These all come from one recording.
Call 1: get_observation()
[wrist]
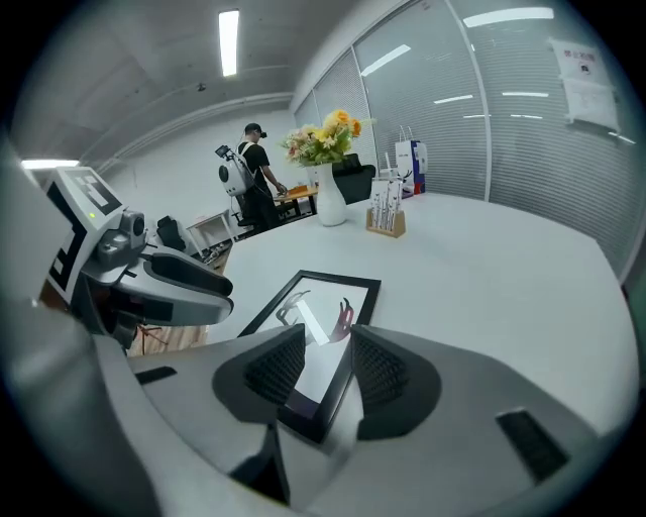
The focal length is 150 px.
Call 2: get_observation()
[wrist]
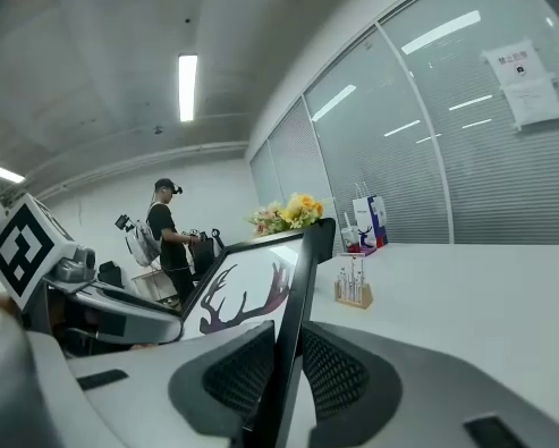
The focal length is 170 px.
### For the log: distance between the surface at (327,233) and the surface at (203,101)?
130.4 inches

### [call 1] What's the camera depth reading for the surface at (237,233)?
124.8 inches

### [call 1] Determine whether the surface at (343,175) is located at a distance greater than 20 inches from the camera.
Yes

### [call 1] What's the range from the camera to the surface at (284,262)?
14.1 inches

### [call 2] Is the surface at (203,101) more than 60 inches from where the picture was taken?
Yes

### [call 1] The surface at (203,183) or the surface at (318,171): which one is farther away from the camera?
The surface at (203,183)

